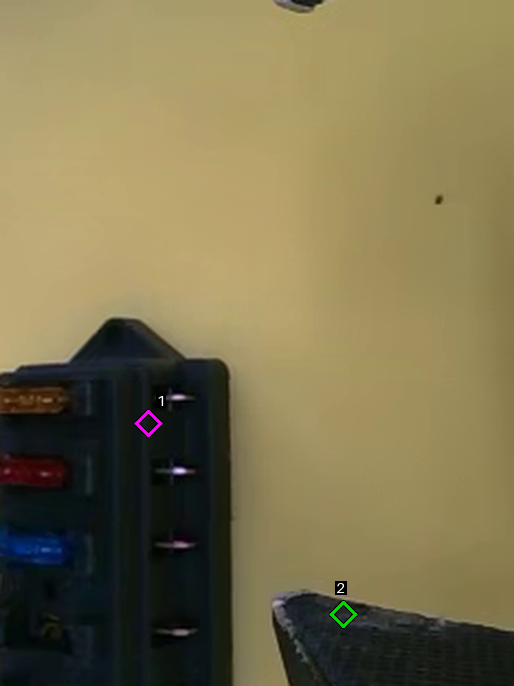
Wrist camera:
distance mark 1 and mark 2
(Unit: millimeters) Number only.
85

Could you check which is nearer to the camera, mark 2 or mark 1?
mark 2

